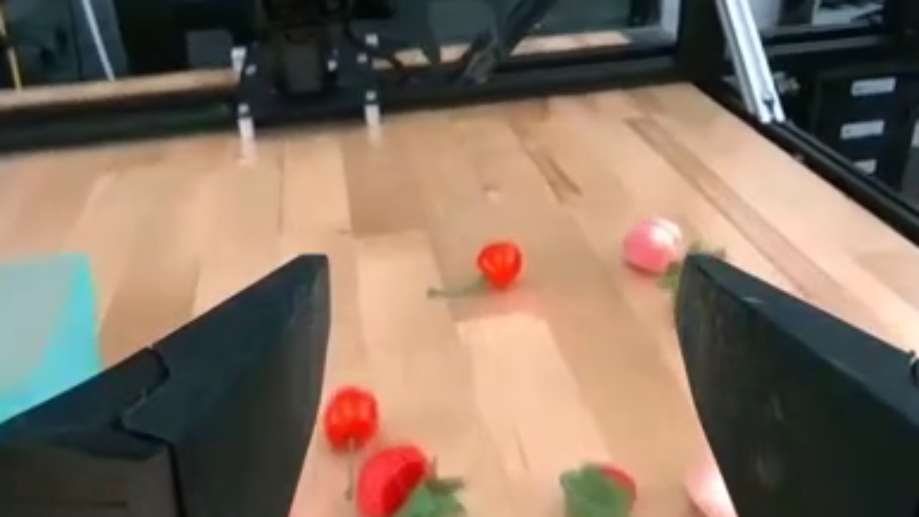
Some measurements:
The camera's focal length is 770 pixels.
Carrying the red fruit at (396, 468) to the pale pink fruit at (655, 239) means a horizontal move to the right in the frame.
The vertical direction in the picture that takes the pale pink fruit at (655, 239) to the red fruit at (396, 468) is down.
toward the pale pink fruit at (655, 239), the camera-relative depth direction for the red fruit at (396, 468): farther
